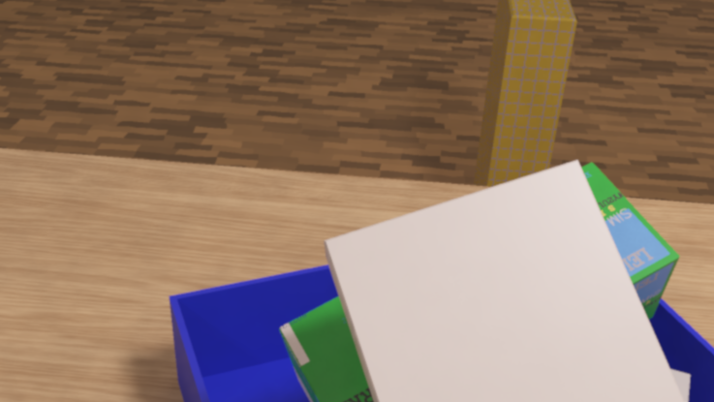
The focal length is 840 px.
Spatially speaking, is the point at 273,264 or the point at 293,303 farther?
the point at 273,264

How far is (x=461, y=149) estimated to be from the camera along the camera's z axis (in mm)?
2393

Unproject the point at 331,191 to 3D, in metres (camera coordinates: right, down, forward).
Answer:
(-0.024, -0.009, 0.787)

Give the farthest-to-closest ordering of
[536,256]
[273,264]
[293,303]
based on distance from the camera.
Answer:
[273,264] > [293,303] > [536,256]

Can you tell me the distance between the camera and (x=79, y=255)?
688mm

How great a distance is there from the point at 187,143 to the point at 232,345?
73.11 inches

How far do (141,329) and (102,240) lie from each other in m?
0.12

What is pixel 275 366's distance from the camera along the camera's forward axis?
23.00 inches

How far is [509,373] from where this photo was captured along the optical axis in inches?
13.19

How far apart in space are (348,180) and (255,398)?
29.4 cm

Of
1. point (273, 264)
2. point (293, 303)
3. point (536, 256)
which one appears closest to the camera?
point (536, 256)

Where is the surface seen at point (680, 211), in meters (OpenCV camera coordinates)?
(0.296, 0.010, 0.780)

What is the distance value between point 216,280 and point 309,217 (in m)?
0.12

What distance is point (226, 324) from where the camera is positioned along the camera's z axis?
555 mm

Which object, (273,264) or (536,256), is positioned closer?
(536,256)

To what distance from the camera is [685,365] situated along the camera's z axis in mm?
532

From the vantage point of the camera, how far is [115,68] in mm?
2775

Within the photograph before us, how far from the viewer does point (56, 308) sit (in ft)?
2.07

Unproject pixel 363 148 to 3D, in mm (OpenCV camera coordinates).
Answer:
(19, -147, 2377)

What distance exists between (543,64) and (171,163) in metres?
0.94

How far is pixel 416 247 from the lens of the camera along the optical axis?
1.151ft

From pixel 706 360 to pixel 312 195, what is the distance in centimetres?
38.1
